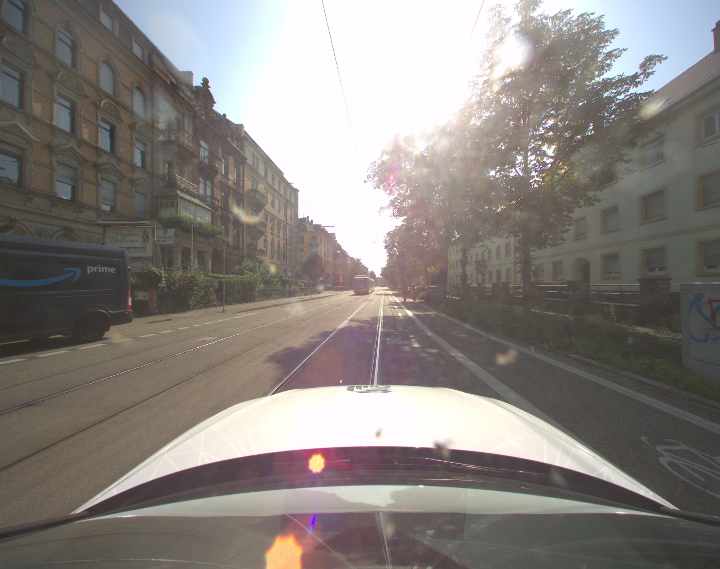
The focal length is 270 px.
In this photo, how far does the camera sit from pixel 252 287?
2273 centimetres

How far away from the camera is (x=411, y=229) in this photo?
29680mm

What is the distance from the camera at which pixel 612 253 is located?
17374 mm

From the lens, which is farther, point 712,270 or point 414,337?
point 712,270

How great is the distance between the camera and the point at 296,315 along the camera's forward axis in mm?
14456

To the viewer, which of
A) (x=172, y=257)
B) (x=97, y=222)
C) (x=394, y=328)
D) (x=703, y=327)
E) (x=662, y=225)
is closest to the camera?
(x=703, y=327)

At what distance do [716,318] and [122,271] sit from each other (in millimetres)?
13191

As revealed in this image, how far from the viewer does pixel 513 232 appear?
984cm

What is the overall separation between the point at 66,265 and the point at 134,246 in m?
8.00

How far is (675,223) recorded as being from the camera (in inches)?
539

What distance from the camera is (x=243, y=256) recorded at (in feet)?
108

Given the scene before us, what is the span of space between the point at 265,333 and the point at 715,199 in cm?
2006

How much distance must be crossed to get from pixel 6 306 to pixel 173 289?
28.6 ft

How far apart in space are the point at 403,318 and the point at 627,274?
14.8m

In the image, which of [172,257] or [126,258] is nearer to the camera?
[126,258]

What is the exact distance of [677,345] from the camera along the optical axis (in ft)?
15.0

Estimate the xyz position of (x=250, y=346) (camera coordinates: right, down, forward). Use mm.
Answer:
(-2989, 1633, 7044)

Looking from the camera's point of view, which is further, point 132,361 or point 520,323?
point 520,323

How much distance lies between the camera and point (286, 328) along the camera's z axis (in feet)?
32.1

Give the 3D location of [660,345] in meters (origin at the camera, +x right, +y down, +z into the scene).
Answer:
(5.42, 1.14, 4.95)

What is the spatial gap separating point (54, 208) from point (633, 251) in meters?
32.4

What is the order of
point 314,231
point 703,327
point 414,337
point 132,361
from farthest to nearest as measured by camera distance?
point 314,231 → point 414,337 → point 132,361 → point 703,327

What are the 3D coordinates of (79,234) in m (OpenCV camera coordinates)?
(-16.31, -2.74, 15.36)
